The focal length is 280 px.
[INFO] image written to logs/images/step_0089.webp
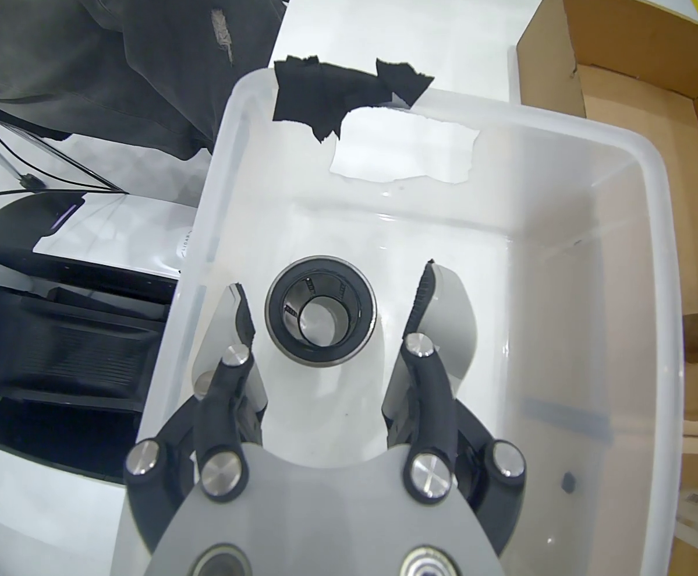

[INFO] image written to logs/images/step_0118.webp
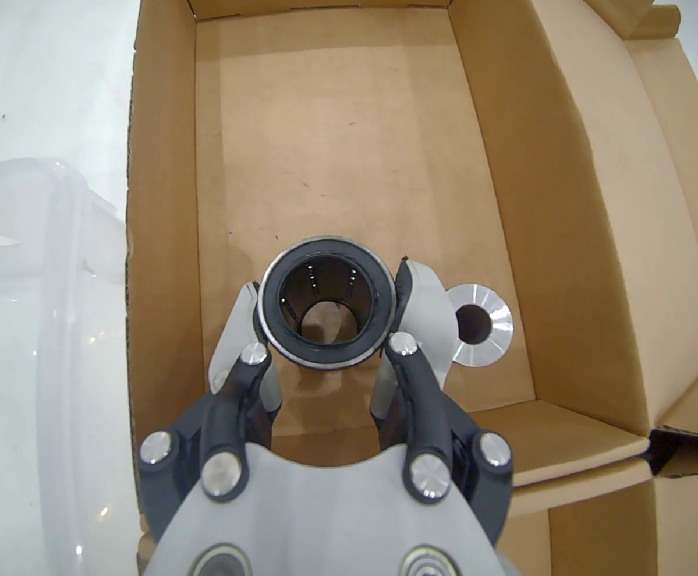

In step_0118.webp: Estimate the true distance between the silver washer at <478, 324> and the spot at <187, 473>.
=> 12.3 cm
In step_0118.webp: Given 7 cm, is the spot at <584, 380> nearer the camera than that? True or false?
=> False
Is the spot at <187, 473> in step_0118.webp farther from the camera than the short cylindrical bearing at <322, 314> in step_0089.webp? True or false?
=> False
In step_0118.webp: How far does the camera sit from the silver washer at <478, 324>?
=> 13.1 cm
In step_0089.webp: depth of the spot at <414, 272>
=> 20.5 cm
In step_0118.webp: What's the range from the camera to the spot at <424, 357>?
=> 8.7 cm
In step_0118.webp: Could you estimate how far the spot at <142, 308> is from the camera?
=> 11.1 cm
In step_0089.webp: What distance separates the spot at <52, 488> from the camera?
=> 35.4 cm
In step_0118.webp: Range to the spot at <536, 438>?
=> 13.0 cm
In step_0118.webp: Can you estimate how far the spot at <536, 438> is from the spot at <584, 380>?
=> 4.2 cm
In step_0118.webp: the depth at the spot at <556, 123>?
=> 14.1 cm
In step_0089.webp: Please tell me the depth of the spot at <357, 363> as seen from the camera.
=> 19.1 cm
